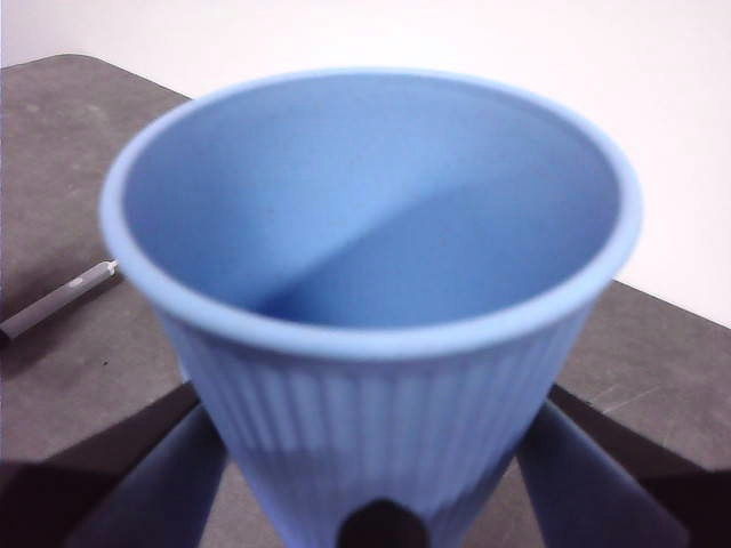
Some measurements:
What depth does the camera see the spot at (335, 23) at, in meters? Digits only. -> 0.744
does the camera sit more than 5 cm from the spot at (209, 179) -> Yes.
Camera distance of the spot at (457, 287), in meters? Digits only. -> 0.121
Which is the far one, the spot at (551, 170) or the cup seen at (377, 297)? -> cup seen at (377, 297)
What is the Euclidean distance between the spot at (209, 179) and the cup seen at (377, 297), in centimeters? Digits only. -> 5.2
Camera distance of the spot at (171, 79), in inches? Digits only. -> 36.2
